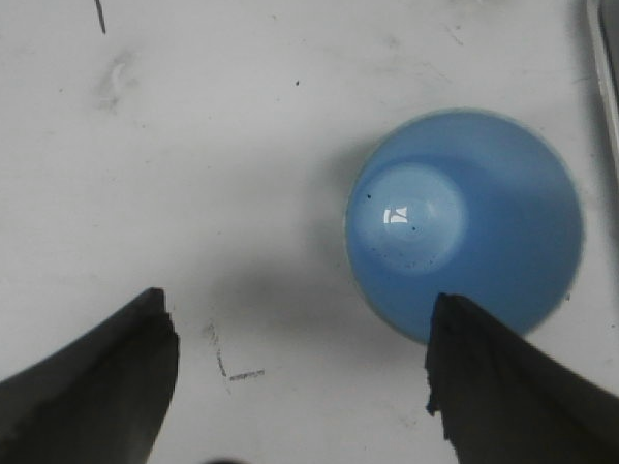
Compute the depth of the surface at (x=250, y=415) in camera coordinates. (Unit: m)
roughly 0.243 m
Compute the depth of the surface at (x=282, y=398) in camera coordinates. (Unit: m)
roughly 0.243 m
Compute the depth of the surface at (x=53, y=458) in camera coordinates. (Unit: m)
roughly 0.071 m
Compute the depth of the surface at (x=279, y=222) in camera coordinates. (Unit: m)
roughly 0.240 m
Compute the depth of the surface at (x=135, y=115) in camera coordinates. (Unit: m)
roughly 0.236 m
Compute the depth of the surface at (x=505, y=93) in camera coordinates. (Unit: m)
roughly 0.239 m
